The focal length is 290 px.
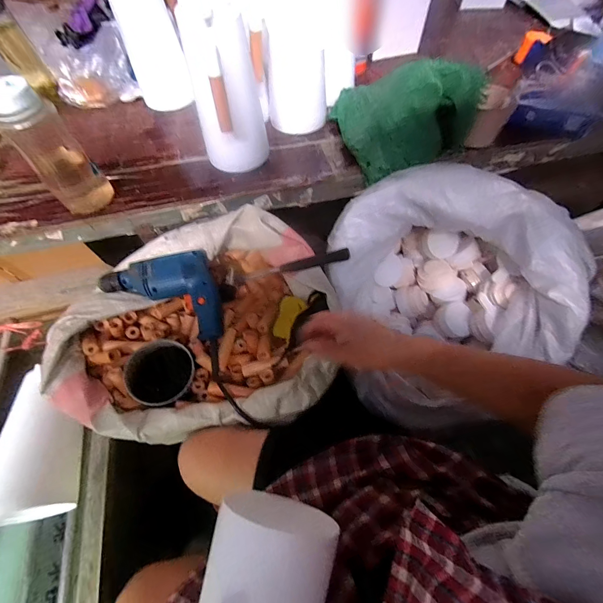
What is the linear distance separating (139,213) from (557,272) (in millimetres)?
762

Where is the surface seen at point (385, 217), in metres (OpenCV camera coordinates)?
(0.149, -0.147, 0.518)

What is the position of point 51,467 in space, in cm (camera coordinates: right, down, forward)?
(-45.4, 30.2, 53.5)

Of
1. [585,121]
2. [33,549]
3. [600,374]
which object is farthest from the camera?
[600,374]

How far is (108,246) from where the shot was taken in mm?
956

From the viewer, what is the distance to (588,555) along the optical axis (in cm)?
14.9

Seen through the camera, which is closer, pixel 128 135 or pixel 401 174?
pixel 401 174

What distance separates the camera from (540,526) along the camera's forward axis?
0.563 feet

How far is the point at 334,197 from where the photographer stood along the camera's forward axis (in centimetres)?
62.8

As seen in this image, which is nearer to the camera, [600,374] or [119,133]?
[119,133]

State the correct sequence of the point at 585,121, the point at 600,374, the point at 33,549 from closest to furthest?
the point at 33,549 → the point at 585,121 → the point at 600,374

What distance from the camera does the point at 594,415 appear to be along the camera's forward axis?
221 mm

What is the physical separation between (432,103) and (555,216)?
291mm

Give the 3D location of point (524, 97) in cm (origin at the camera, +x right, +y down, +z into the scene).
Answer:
(48.9, -44.7, 64.4)

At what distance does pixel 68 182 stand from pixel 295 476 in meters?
0.613

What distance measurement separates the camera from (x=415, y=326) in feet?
2.330

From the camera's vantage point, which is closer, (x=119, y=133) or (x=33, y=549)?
(x=33, y=549)

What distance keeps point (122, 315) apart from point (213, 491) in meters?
0.335

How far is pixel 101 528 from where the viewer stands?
436 millimetres

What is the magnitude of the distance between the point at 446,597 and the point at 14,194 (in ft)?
2.921

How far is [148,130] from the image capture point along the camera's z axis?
0.700 m

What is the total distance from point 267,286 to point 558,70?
2.936 ft

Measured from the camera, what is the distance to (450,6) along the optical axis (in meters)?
1.047
